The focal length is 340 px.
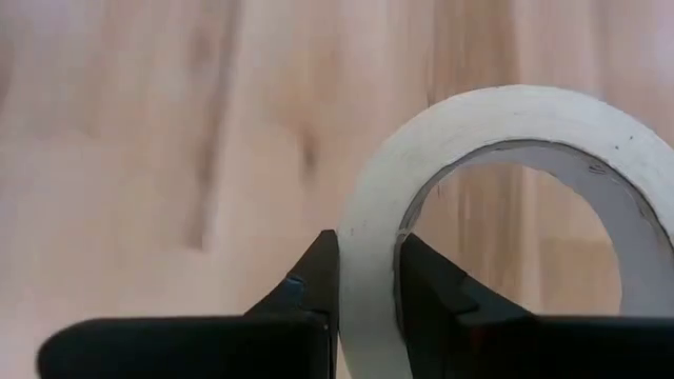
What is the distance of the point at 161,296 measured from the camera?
0.169m

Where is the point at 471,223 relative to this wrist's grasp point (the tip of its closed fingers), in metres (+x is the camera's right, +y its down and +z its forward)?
(0.058, -0.003, 0.067)

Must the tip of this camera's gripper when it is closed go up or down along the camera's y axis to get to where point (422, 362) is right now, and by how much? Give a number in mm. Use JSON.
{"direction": "down", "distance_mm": 22}

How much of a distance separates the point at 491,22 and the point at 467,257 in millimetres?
139

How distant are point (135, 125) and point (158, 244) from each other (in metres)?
0.068

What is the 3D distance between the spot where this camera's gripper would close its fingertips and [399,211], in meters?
0.021

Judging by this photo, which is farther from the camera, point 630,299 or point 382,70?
point 382,70

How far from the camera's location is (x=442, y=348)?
2.74 inches

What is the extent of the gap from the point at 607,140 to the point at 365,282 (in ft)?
0.256

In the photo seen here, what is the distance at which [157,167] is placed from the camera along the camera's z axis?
0.597ft

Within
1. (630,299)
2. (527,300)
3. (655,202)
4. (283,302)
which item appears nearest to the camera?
(283,302)

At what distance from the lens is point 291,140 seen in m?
0.185

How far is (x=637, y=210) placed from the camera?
10.0 cm

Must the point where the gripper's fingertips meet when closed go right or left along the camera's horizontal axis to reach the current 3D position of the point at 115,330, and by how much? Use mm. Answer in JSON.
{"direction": "left", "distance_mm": 33}

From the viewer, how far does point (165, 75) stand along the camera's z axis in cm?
19.3

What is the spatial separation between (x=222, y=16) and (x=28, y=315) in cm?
18.8

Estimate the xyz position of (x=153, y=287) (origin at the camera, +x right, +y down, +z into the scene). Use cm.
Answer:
(-9.3, 4.7, 16.9)

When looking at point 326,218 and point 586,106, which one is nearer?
point 586,106

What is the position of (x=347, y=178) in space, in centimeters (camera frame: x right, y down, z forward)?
(0.4, -0.8, 18.1)

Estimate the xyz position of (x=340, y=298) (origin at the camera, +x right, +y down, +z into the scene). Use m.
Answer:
(0.000, 0.028, 0.092)

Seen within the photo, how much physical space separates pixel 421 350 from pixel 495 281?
0.106 meters

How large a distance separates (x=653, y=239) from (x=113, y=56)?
0.261 metres

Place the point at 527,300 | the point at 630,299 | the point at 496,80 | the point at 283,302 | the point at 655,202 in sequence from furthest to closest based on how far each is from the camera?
the point at 496,80
the point at 527,300
the point at 630,299
the point at 655,202
the point at 283,302

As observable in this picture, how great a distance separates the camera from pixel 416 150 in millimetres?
95

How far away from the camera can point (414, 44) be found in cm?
19.7

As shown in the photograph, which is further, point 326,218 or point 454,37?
point 454,37

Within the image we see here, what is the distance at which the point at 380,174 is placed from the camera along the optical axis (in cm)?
9.7
